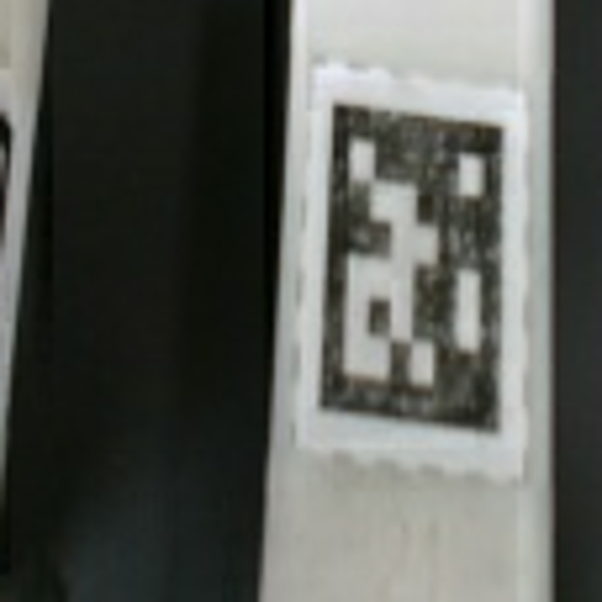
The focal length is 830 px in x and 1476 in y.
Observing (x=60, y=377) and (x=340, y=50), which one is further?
(x=60, y=377)

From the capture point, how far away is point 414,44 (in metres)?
0.093

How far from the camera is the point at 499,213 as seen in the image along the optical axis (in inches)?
3.58

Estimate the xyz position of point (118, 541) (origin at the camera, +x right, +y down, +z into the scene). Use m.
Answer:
(-0.025, 0.019, 0.119)

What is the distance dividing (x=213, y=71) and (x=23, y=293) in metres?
0.033

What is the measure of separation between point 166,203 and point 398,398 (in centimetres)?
4.8

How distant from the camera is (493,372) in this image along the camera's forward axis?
8.9 centimetres

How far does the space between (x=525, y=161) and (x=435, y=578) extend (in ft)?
0.090

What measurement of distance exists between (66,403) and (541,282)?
0.223 feet

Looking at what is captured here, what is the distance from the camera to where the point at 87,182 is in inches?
4.93

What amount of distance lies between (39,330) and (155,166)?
0.068ft

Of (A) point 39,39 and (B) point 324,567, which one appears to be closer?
(B) point 324,567

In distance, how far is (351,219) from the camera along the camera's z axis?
0.301 ft

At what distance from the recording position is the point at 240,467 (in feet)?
0.393

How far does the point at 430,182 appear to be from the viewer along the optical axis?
0.092 metres

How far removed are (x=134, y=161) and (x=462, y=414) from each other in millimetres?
58

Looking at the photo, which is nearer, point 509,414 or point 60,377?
point 509,414

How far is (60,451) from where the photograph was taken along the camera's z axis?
4.76 inches

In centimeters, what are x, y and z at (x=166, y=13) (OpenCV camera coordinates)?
(-2.1, -2.5, 12.8)

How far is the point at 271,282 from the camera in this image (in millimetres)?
122

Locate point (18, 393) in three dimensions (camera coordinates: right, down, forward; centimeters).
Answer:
(-4.0, 0.7, 12.2)
